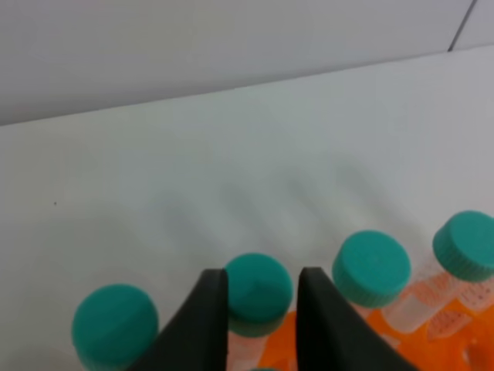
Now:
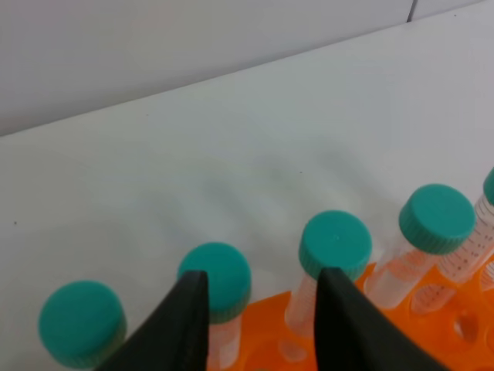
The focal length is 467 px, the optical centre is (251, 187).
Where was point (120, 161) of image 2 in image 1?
[162, 154]
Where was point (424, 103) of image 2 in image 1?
[461, 129]
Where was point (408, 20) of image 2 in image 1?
[449, 49]
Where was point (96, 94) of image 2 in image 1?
[142, 88]
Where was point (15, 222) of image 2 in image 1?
[57, 203]
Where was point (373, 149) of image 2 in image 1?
[410, 169]
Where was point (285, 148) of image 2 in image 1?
[323, 159]
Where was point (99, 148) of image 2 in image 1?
[143, 140]
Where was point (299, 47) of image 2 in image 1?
[341, 63]
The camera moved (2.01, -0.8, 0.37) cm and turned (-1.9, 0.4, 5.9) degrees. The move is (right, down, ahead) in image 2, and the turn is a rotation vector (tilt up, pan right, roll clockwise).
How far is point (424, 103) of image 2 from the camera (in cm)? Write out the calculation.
Same point in image 1: (461, 129)
Lens distortion: small
Corrected for the turn = (461, 129) rotated by (1.9, -0.4, -5.9) degrees = (450, 92)
Parallax in x = 450 - 424 = 26 px
Pixels from centre = 450 - 251 = 199 px
Depth = (focal length * move right - pixels from centre * move ahead) / parallax = (467 * 2.01 - 199 * 0.37) / 26 = (938.67 - 73.63) / 26 = 865.04 / 26 = 33.3 cm
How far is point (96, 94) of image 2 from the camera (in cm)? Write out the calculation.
Same point in image 1: (142, 88)
Lens distortion: small
Corrected for the turn = (142, 88) rotated by (1.9, -0.4, -5.9) degrees = (127, 84)
Parallax in x = 127 - 96 = 31 px
Pixels from centre = 127 - 251 = -124 px
Depth = (focal length * move right - pixels from centre * move ahead) / parallax = (467 * 2.01 - (-124) * 0.37) / 31 = (938.67 - (-45.88)) / 31 = 984.55 / 31 = 31.8 cm
